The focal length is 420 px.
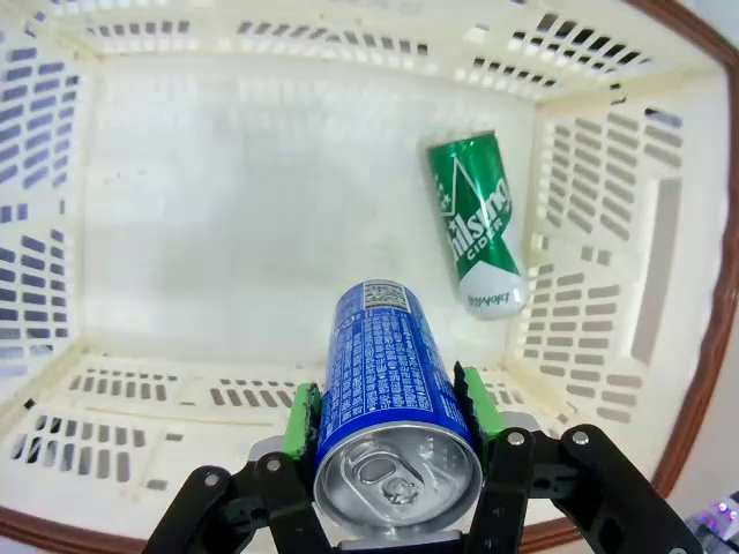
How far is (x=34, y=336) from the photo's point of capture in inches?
8.17

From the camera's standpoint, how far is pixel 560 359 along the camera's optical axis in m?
0.281

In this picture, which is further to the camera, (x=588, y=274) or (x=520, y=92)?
(x=520, y=92)

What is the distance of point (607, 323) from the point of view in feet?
0.771

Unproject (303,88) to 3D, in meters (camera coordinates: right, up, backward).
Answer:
(-0.049, 0.144, -0.280)

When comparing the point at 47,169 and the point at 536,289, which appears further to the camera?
the point at 536,289

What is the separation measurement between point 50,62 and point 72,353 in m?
0.212

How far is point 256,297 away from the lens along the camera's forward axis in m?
0.307

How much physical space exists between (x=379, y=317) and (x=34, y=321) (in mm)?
224

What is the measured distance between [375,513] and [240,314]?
0.224 meters

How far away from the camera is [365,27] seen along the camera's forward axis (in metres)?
0.209

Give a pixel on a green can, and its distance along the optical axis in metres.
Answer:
(478, 225), 0.277 metres

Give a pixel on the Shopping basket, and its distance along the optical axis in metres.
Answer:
[602,290], 0.243 metres

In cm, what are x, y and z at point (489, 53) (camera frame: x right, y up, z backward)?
(7.3, 14.3, -22.4)

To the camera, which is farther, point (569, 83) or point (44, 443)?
point (569, 83)

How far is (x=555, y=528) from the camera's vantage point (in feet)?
0.512

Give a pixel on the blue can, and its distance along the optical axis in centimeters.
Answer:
(387, 357), 14.7 centimeters

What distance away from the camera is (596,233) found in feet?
0.823

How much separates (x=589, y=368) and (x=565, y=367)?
0.090 ft

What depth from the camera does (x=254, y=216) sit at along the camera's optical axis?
29.4 centimetres
